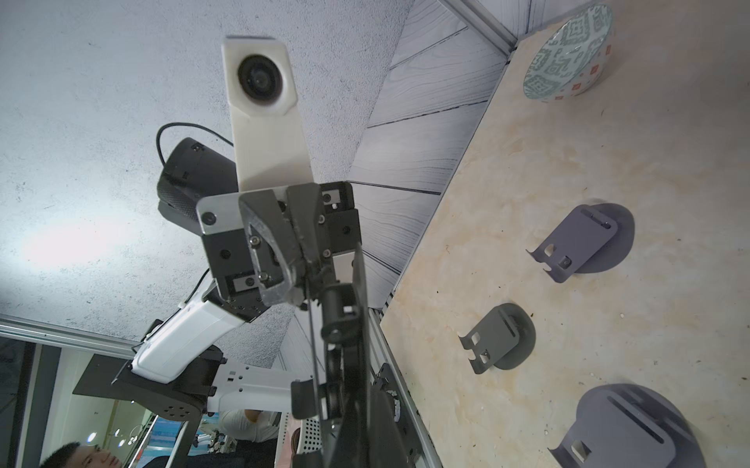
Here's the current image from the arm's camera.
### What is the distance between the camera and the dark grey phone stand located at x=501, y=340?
13.8 inches

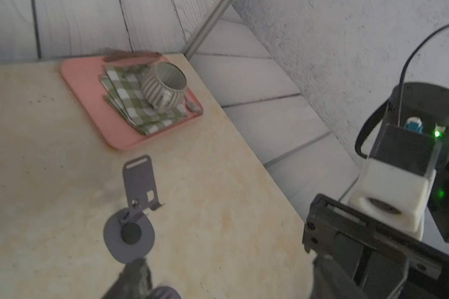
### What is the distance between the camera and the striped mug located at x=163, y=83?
23.3 inches

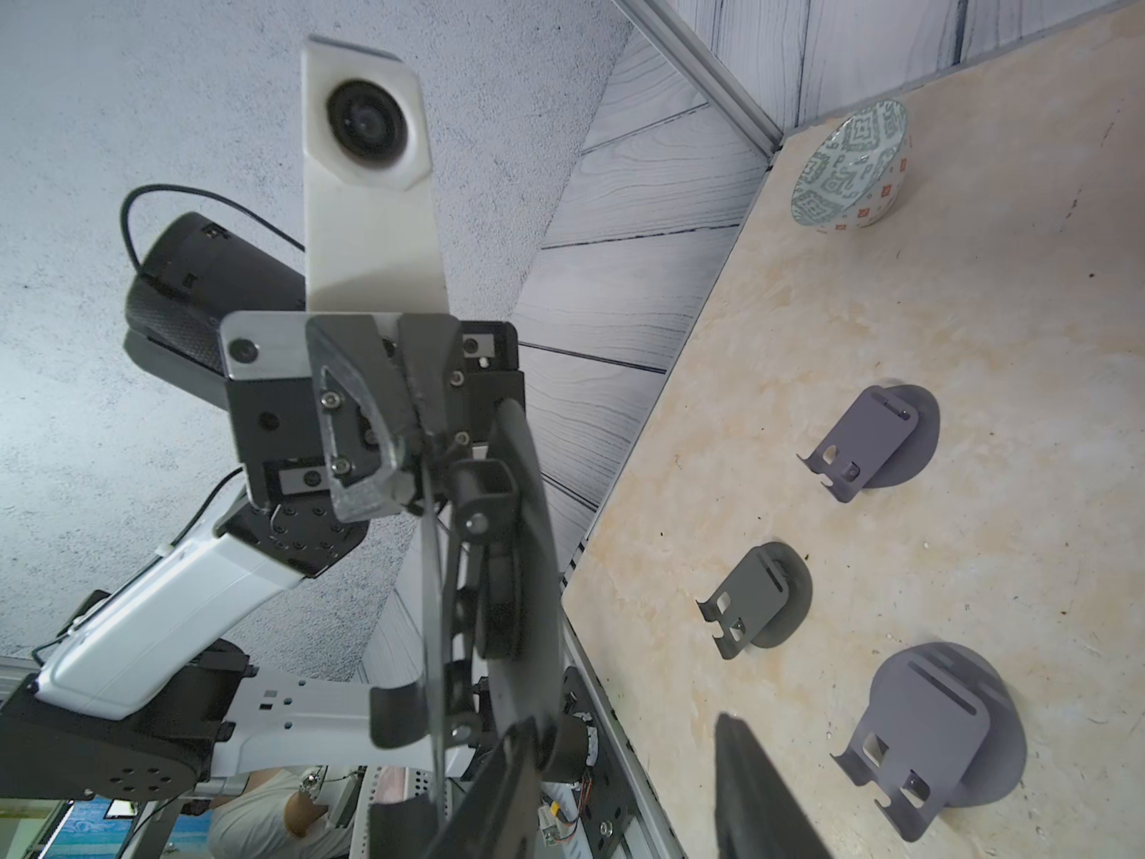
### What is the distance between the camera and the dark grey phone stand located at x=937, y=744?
10.7 inches

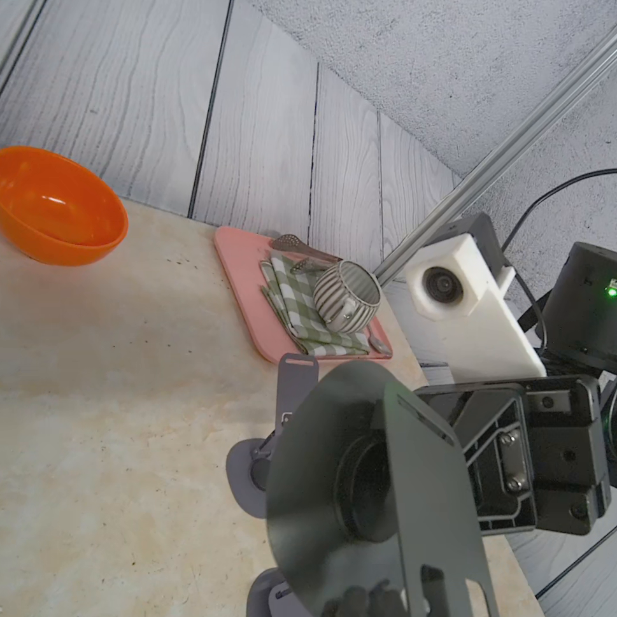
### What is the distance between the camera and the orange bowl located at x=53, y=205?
16.3 inches

